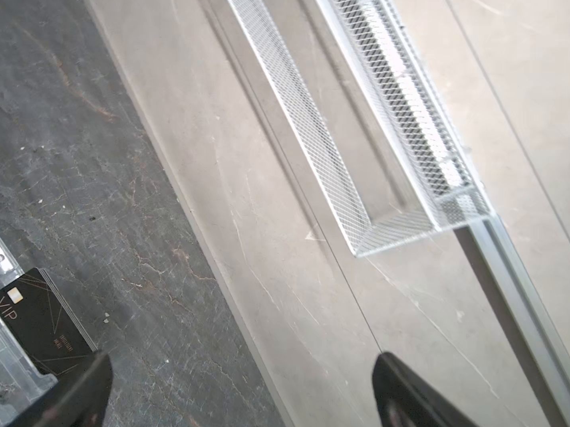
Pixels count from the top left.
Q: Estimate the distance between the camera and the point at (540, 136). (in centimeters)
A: 34.3 centimetres
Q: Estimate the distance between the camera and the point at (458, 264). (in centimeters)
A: 40.3 centimetres
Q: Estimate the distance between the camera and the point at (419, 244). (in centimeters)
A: 41.4 centimetres
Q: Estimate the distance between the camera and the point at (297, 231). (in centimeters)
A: 47.5 centimetres
